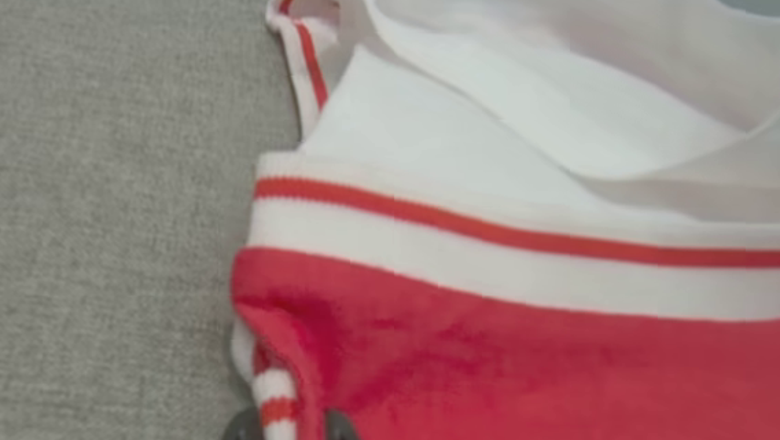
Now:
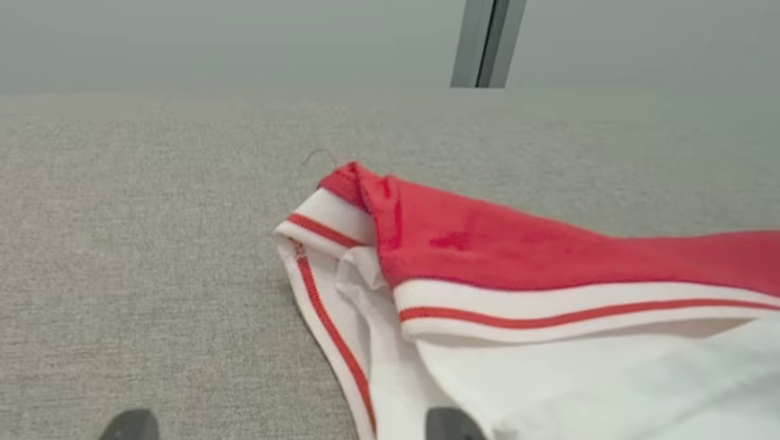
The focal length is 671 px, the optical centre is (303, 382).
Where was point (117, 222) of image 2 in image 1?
[158, 112]
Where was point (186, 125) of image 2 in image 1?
out of view
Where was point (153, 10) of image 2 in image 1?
out of view
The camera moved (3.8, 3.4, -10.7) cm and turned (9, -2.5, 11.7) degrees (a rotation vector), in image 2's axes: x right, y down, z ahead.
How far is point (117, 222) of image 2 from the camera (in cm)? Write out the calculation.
In image 1: (158, 112)
Lens distortion: small
Corrected for the turn = (158, 112) rotated by (-9, 2.5, -11.7) degrees = (156, 259)
Shift in x = 156 - 117 = 39 px
Pixels from centre = 156 - 303 = -147 px
Depth = (focal length * move right - pixels from centre * move ahead) / shift = (671 * 3.8 - (-147) * (-10.7)) / 39 = (2549.8 - 1572.9) / 39 = 976.9 / 39 = 25.0 cm
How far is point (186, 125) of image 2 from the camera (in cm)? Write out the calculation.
In image 1: out of view, so can't triangulate
Depth by eye ~ 34.0 cm
